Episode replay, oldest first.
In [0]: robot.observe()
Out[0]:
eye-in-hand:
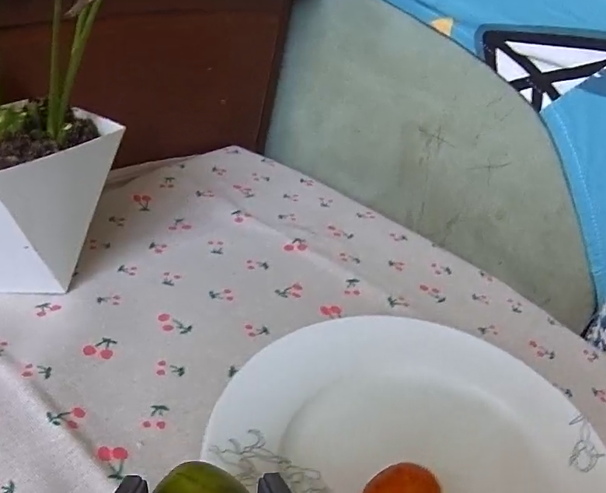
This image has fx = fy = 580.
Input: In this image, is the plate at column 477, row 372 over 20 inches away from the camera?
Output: No
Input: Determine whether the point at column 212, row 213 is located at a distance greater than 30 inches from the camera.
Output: No
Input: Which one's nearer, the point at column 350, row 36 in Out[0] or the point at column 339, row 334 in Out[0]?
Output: The point at column 339, row 334 in Out[0]
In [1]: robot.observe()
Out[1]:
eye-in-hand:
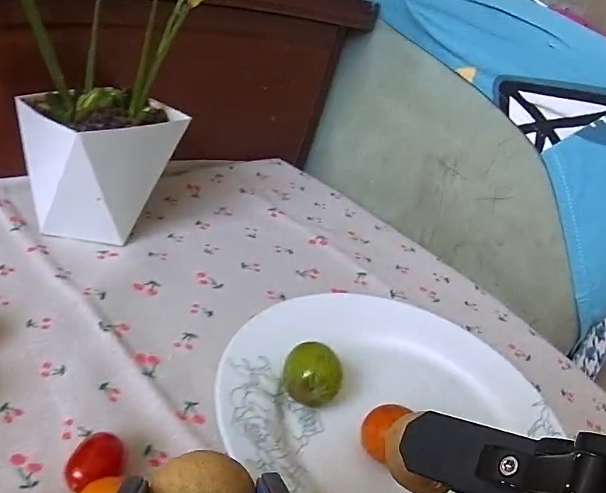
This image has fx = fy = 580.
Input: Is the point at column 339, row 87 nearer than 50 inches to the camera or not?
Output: Yes
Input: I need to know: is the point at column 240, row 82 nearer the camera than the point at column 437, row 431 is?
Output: No
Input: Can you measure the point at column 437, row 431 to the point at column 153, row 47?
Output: 13.8 inches
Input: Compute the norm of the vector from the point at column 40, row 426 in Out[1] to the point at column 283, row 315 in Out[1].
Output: 5.8 inches
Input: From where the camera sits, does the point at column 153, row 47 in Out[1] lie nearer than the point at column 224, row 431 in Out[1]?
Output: No
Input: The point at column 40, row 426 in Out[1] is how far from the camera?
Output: 8.7 inches
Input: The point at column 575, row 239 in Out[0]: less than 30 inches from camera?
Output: Yes
